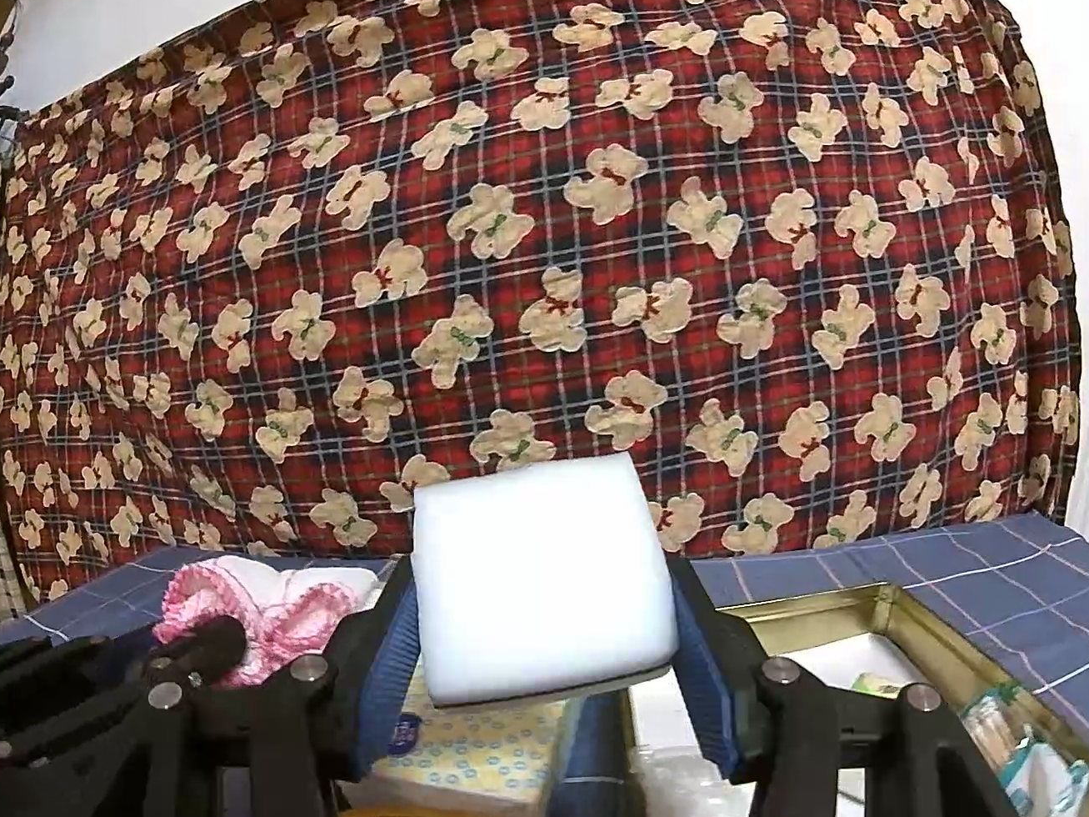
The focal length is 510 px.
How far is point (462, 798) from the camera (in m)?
0.159
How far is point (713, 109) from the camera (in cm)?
38.8
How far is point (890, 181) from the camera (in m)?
0.397
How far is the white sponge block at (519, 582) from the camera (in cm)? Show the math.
Physical size ≈ 5.5 cm
Opposite edges: (418, 594), (666, 565)
Size in the image = √((666 − 418)² + (594 − 565)²) = 250 px
Depth = focal length × physical size / size in the image = 510 × 5.5 / 250 = 11.2 cm
